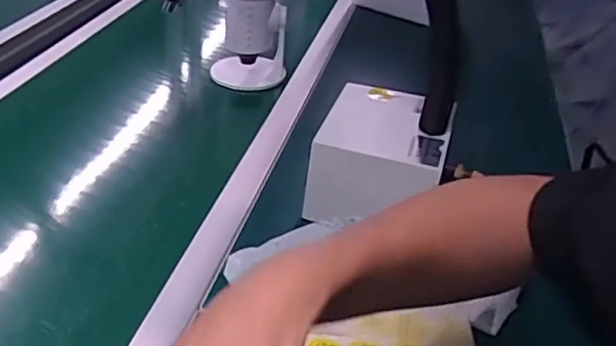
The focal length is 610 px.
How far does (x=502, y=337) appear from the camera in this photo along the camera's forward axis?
1.966 feet

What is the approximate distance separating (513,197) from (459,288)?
63 millimetres

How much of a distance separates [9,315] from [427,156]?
435 millimetres

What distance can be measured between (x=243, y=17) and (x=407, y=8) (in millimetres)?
499

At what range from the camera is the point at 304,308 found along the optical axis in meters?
0.30

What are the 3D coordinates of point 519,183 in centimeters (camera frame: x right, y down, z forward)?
(12.5, 0.6, 42.8)

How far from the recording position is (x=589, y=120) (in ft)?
5.49

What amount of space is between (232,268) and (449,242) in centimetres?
26.1

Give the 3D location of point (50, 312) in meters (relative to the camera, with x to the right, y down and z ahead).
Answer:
(-0.243, 0.133, 0.543)

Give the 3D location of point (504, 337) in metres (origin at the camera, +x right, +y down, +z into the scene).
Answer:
(0.162, 0.143, 0.600)

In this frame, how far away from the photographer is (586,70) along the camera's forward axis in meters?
1.58

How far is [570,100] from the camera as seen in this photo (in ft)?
5.33

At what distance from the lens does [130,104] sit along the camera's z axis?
6.601ft

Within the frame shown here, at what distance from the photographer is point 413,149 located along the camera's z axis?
0.65 meters

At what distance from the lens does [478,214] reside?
1.242 feet

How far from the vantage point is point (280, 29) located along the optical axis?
0.99 meters

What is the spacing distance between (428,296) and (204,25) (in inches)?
72.45
